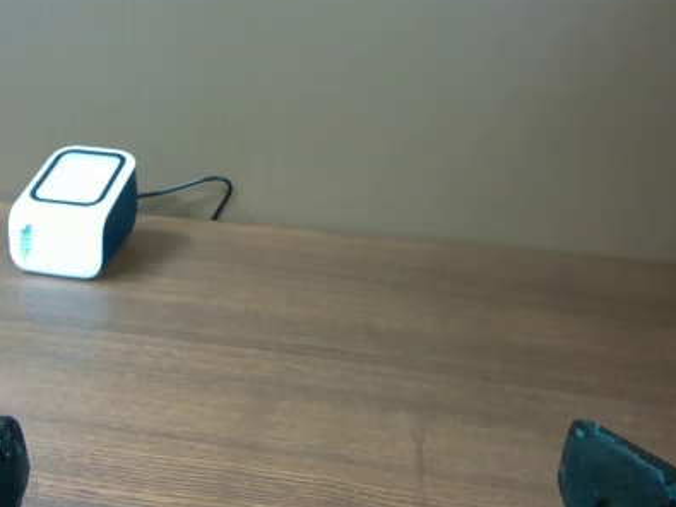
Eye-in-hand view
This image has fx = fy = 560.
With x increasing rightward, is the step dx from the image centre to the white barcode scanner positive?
no

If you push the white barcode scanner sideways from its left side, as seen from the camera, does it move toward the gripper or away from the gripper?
toward the gripper

